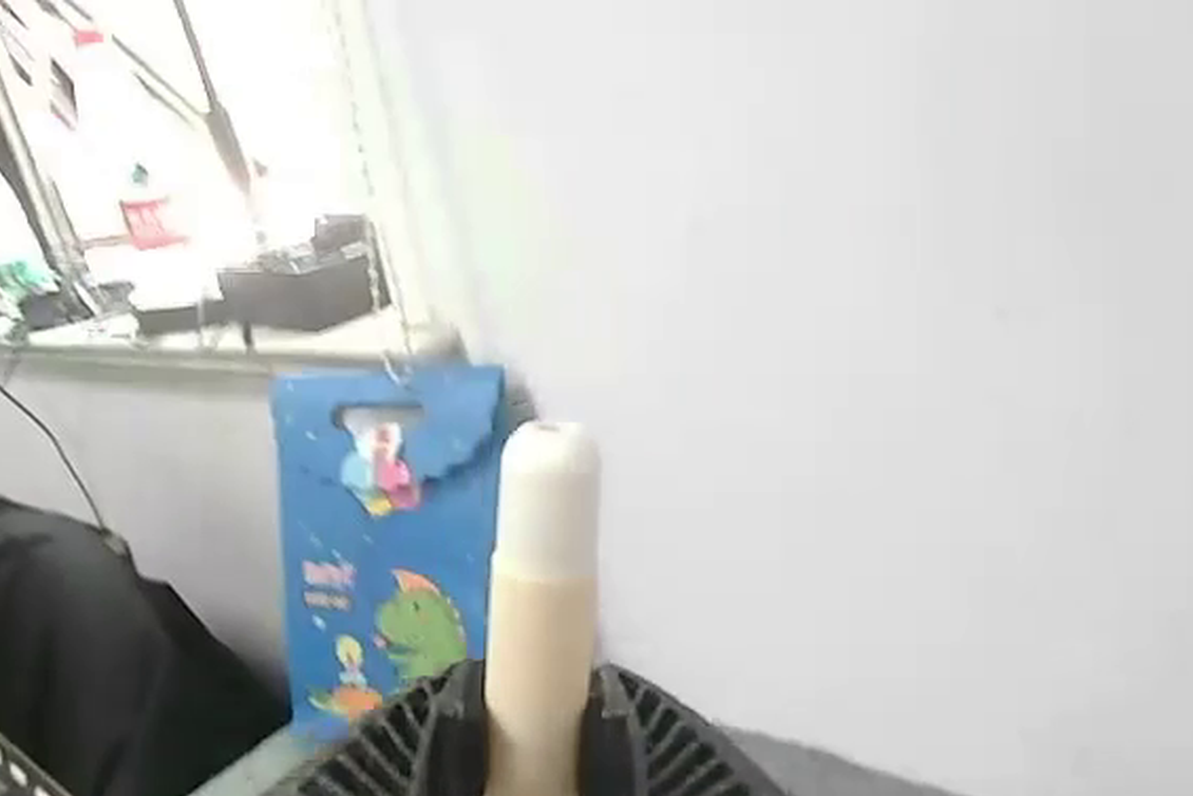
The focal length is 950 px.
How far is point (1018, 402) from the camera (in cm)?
47.4
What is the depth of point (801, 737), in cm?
62.5
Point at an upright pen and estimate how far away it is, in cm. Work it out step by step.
Position in the image: (537, 634)
Edge pixels: (486, 697), (583, 708)
Size in the image = √((583 - 486)² + (708 - 697)²) = 98 px
Real size ≈ 1.3 cm
Depth = focal length · real size / size in the image = 950 · 1.3 / 98 = 12.6 cm
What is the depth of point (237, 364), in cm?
92.5
